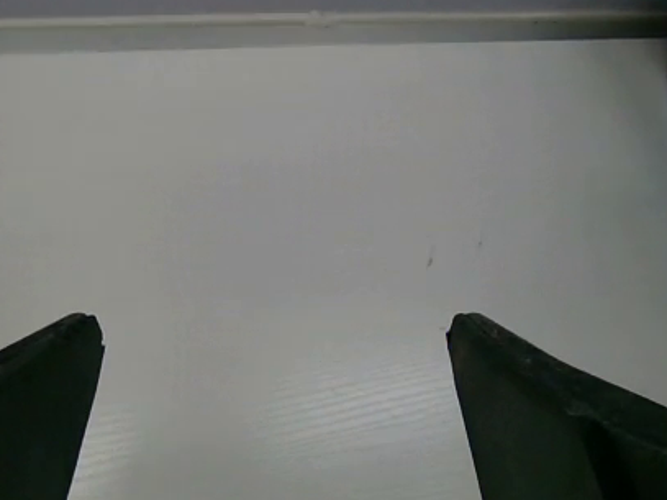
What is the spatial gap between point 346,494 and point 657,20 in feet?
1.746

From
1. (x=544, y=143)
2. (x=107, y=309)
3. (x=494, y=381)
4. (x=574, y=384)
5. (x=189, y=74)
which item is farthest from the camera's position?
(x=544, y=143)

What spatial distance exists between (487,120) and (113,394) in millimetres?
360

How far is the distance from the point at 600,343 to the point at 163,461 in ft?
1.086

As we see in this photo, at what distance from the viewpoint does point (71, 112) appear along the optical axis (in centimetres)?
44.9

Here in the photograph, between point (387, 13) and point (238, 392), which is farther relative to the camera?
point (387, 13)

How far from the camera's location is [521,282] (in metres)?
0.496

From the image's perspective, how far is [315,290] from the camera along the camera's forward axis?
45.2cm

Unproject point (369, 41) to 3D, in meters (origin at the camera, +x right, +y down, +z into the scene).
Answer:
(0.030, -0.173, 0.537)

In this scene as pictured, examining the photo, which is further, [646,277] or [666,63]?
[666,63]

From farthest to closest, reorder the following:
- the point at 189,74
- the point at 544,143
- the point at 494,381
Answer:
1. the point at 544,143
2. the point at 189,74
3. the point at 494,381

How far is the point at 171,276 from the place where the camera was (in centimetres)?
42.9

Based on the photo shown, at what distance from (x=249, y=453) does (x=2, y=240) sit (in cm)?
21.3

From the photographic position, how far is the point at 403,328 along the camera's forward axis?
45.9 centimetres

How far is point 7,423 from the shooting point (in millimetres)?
99

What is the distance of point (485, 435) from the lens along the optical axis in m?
0.125

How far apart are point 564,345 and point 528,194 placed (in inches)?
4.83

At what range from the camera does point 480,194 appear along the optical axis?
0.513 m

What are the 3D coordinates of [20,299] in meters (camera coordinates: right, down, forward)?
(-0.201, 0.032, 0.399)

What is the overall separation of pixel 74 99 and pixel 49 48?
0.157ft

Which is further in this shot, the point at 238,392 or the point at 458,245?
the point at 458,245

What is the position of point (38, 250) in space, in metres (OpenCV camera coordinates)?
(-0.195, 0.000, 0.412)

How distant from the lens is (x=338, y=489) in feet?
1.351
